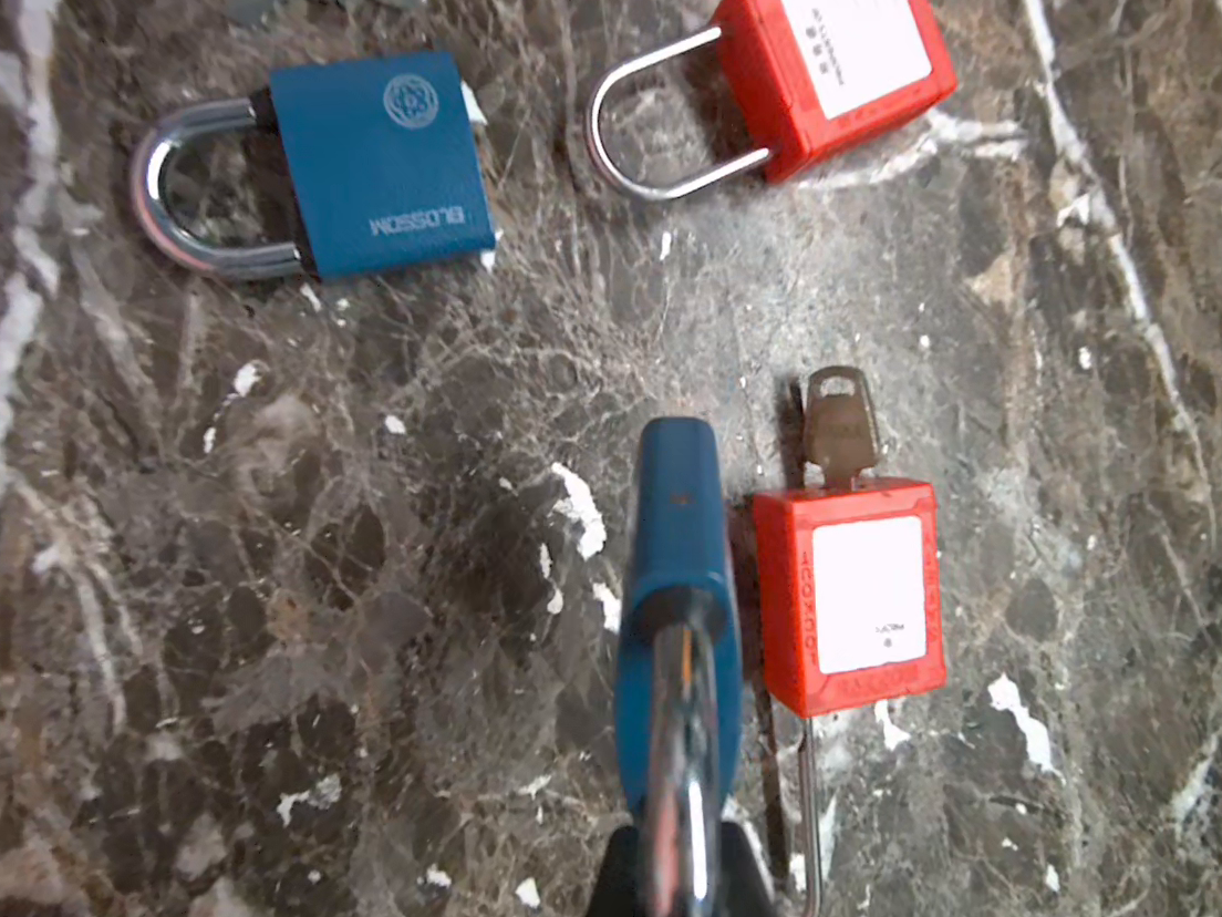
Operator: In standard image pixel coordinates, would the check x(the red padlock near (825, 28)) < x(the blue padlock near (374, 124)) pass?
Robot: no
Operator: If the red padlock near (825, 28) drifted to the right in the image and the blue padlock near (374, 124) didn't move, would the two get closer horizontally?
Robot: no
